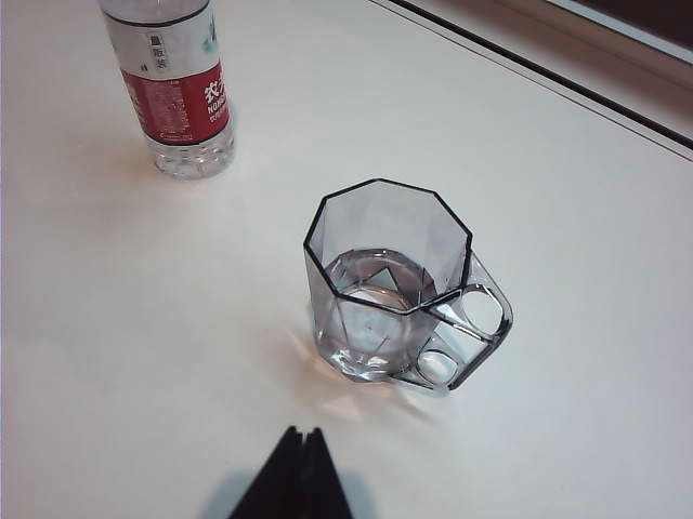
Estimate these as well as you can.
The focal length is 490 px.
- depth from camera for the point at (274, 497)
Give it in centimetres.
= 7.9
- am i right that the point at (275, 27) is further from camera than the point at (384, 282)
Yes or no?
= yes
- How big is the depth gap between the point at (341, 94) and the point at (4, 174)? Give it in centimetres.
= 8.7
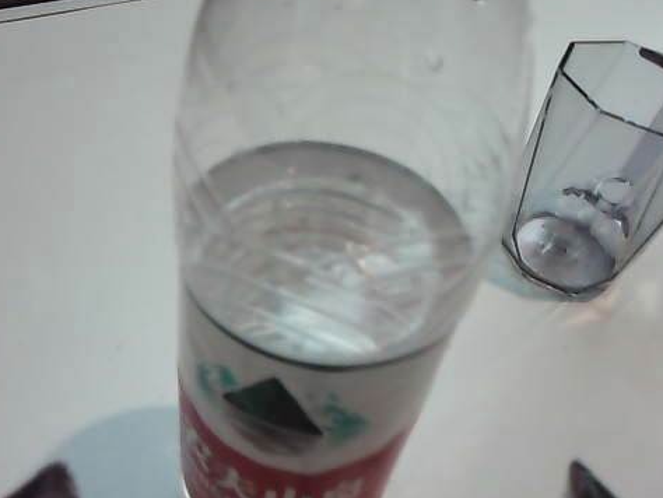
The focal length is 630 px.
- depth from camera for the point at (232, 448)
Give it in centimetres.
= 14.1
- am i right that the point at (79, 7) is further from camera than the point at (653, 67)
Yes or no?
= yes
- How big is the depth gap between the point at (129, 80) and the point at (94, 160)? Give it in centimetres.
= 5.5
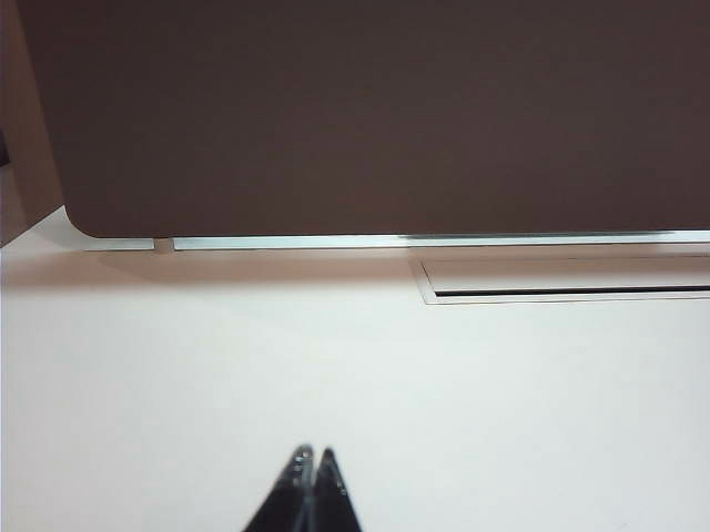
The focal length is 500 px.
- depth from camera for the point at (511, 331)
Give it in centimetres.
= 47.0
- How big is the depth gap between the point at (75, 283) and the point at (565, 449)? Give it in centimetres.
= 21.2
